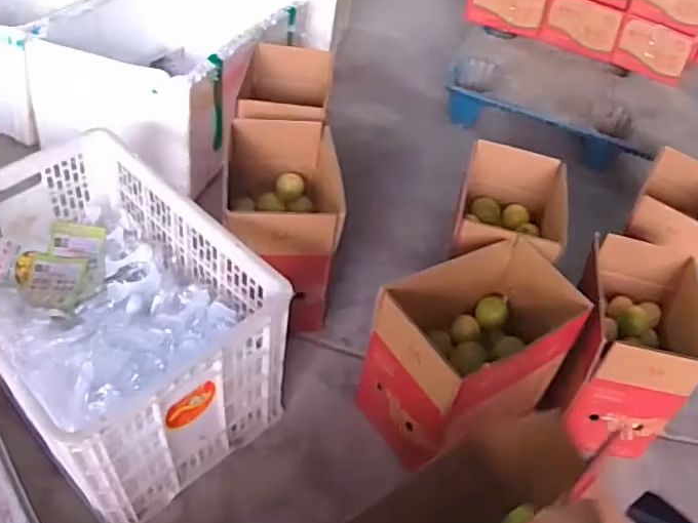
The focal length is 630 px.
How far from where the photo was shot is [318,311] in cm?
108.9

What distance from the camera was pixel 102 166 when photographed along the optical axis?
100.2 centimetres

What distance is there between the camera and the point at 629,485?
997 mm

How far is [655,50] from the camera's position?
174.2cm

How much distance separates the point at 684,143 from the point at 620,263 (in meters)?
0.76

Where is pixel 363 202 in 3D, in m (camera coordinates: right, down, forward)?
(0.033, -0.133, 1.421)

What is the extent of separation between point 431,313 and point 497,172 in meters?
0.38

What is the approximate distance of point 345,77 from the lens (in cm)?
188.7

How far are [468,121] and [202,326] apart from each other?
3.490 ft

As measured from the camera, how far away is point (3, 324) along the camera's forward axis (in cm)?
82.9

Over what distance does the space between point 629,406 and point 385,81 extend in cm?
128.9

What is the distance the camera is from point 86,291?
95.5cm

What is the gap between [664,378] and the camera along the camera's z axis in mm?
832

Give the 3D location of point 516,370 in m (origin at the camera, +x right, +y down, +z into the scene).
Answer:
(0.211, 0.142, 0.780)

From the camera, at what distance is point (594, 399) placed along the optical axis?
905 mm

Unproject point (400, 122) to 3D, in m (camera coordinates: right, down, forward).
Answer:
(0.141, -0.380, 1.703)
